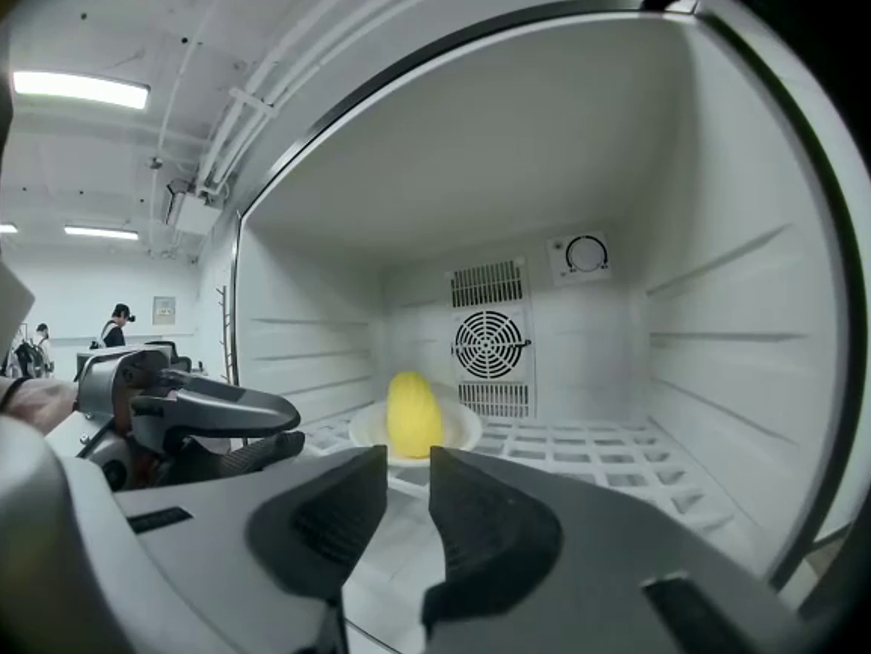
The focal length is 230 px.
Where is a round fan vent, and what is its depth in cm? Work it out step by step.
Location: (488, 342)
Edges: (464, 320), (512, 368)
Span in pixels = √((512 - 464)² + (368 - 320)²) = 68 px
Actual span ≈ 8.2 cm
Depth = focal length · actual span / span in pixels = 230 · 8.2 / 68 = 27.7 cm
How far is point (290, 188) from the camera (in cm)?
16.3
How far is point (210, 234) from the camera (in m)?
2.504
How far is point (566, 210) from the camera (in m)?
0.189
